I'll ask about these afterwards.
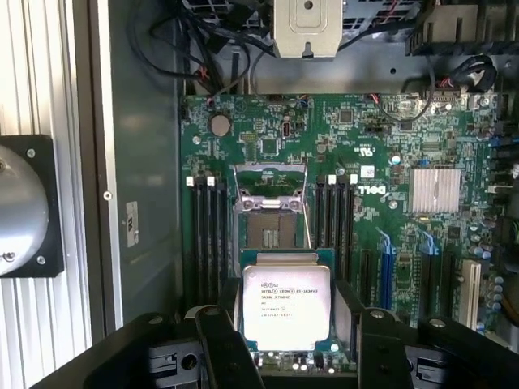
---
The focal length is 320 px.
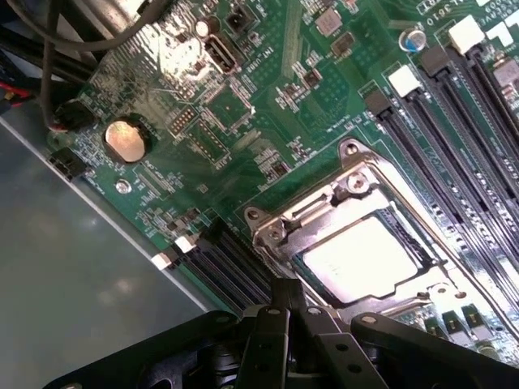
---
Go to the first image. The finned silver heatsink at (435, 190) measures 1.8 in across.
